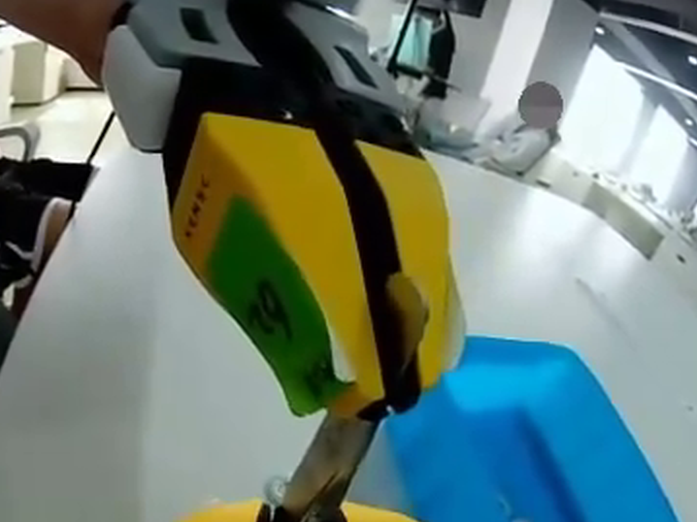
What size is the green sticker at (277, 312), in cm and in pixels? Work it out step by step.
Real size ≈ 3.0 cm
Edges: (221, 229), (334, 396)
Apparent size = √((334 - 221)² + (396 - 229)²) = 202 px
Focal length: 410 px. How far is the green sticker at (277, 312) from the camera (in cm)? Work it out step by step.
Depth = focal length · real size / apparent size = 410 · 3.0 / 202 = 6.1 cm
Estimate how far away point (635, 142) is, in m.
3.53
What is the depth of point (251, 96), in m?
0.07
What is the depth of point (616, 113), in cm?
334.9
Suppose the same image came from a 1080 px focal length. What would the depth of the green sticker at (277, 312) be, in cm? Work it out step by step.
Depth = focal length · real size / apparent size = 1080 · 3.0 / 202 = 16.0 cm
